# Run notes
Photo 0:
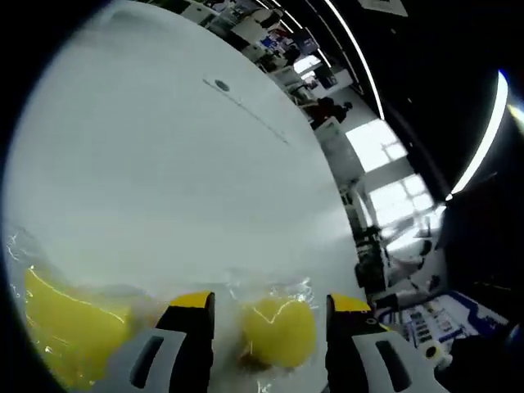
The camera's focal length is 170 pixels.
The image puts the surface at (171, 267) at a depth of 11 cm.
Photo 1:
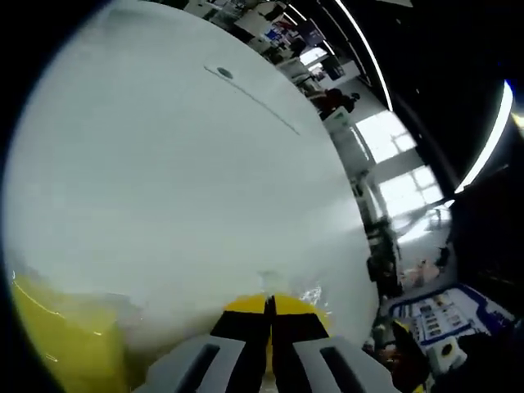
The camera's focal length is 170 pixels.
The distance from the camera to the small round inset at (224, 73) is 25 cm.
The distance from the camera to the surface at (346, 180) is 68 cm.
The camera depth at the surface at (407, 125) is 318 cm.
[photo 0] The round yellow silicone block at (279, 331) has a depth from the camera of 12 cm.
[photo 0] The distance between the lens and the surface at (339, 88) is 431 cm.
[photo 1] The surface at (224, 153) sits 18 cm from the camera.
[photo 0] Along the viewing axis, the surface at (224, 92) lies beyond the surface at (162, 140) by 14 cm.
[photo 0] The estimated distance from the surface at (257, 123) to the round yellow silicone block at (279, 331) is 36 cm.
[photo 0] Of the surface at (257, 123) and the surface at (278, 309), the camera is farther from the surface at (257, 123).
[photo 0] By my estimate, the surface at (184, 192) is 15 cm from the camera.
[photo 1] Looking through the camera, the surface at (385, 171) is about 366 cm away.
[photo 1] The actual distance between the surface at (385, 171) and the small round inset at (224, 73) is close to 462 cm.
